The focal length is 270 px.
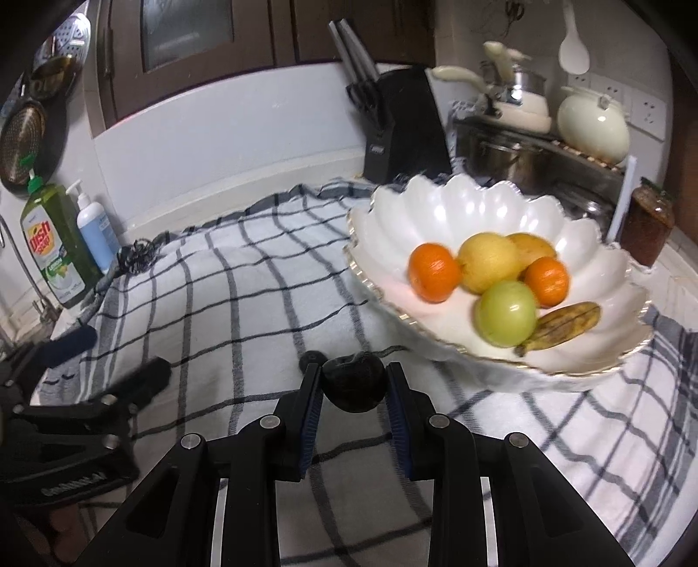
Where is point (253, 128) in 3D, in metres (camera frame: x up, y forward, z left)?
(0.307, 0.388, 0.179)

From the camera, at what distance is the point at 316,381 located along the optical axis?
105 mm

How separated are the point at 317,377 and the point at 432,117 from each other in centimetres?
48.2

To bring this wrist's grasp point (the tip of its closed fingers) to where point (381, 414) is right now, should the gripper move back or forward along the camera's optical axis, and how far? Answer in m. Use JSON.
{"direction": "forward", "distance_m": 0.033}

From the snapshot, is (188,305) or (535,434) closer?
(535,434)

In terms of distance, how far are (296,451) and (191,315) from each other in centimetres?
23.7

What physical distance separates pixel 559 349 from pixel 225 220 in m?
0.479

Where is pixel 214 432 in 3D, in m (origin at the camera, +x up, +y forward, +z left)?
(-0.093, 0.155, 0.097)

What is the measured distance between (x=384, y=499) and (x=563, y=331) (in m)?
0.172

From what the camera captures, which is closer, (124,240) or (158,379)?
(158,379)

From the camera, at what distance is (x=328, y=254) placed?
0.304 meters

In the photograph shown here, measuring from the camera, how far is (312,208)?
40.7cm

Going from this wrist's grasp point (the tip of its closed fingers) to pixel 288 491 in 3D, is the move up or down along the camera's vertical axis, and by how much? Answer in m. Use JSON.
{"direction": "down", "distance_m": 0.077}

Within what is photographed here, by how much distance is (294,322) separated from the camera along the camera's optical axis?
0.230 metres

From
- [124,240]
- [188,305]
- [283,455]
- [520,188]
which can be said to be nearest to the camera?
[283,455]

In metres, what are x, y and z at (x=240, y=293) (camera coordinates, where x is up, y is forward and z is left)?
(0.007, 0.264, 0.117)

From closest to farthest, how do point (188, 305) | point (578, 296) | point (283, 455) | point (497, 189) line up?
point (283, 455)
point (578, 296)
point (188, 305)
point (497, 189)

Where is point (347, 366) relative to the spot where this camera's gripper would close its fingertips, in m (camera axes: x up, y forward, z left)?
(0.008, -0.018, 0.003)

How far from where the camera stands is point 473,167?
19.17 inches

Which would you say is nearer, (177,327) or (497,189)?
(177,327)

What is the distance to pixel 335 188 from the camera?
0.411 meters

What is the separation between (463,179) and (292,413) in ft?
1.060

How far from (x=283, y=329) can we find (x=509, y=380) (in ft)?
0.583

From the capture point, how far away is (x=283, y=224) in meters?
0.369

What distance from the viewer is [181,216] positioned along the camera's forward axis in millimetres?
408

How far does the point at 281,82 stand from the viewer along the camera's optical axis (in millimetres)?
350

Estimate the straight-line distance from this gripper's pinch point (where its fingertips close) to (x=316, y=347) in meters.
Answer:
0.084
